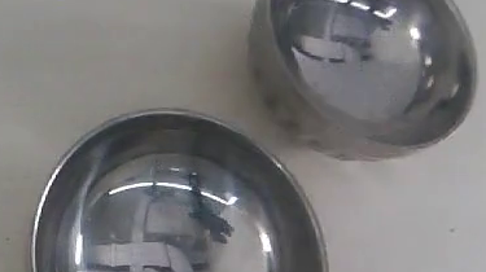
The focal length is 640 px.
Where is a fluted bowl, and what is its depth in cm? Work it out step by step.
Location: (362, 48)
Endpoints: (249, 47), (473, 47)
Span in the image = 473 - 249 = 224 px
Physical span: about 13.3 cm
Depth = focal length * physical span / span in the image = 640 * 13.3 / 224 = 38.0 cm
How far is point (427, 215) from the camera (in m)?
0.407
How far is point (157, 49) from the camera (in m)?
0.384
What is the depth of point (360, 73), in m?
0.374
